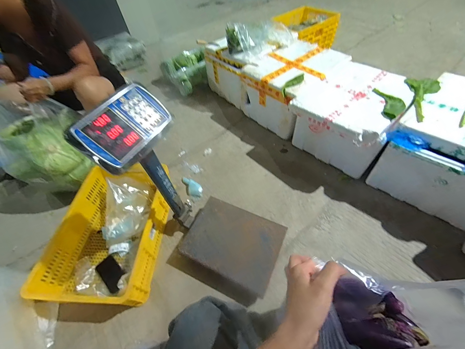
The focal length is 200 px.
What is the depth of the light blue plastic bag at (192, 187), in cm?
115.4
